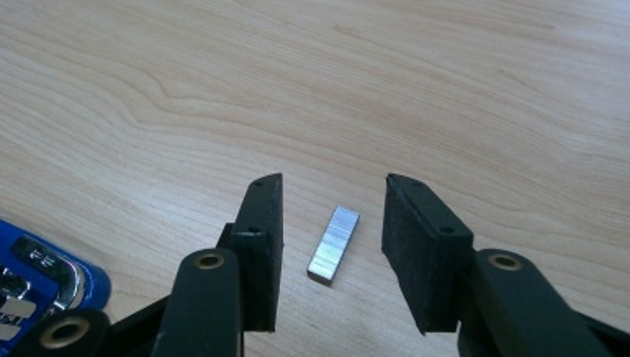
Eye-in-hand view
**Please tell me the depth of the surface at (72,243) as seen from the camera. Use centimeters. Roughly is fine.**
I'd say 18 centimeters.

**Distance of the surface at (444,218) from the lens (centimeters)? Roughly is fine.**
Somewhere near 8 centimeters.

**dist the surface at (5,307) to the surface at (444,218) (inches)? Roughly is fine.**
approx 7 inches

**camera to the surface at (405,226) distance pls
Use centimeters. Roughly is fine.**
Somewhere near 9 centimeters.

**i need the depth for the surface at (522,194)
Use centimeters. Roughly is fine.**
Somewhere near 18 centimeters.

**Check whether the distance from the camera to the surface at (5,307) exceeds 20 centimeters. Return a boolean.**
False

